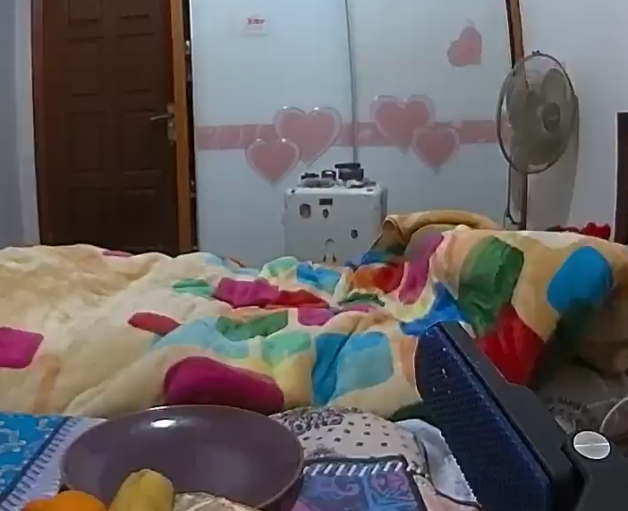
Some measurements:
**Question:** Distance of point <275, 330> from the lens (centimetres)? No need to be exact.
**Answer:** 88

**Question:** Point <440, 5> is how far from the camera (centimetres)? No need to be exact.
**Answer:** 222

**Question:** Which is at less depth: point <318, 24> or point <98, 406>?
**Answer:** point <98, 406>

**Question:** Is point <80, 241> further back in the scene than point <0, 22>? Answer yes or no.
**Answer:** Yes.

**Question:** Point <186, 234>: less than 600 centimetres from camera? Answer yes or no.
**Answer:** Yes.

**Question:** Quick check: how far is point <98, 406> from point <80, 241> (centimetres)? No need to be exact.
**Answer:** 243

